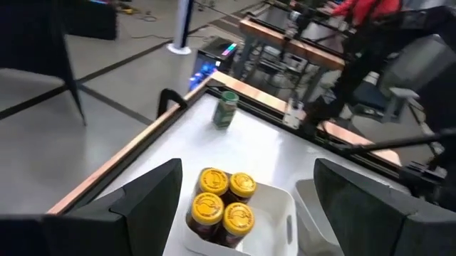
- How far must I translate sideways so my jaws align with the yellow-lidded jar seen at (214,185)? I need it in mm. Roughly is fine. Digits only. Positive means right.
= -36
- How far is the yellow-lidded jar seen at (214,185) beyond where the jaws currently end, along the gripper axis? I need it in mm. Roughly is fine. Digits only.
= 238
- Determine the vertical component, in the gripper camera image, of the yellow-lidded jar seen at (214,185)'s offset from the gripper's pointing line. I need it in mm. Roughly is fine. Digits only. Use signs: + is down.
= 165
